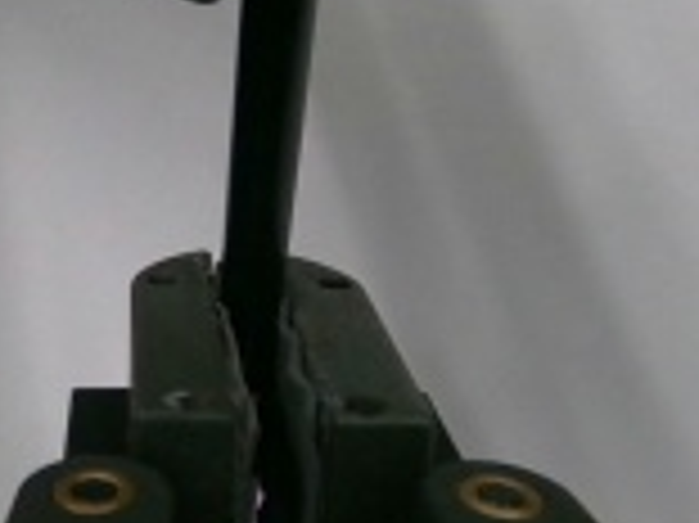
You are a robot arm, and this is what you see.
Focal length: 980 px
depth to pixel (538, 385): 0.174 m
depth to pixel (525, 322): 0.179 m
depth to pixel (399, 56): 0.204 m
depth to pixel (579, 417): 0.172 m
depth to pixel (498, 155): 0.195 m
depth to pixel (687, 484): 0.169 m
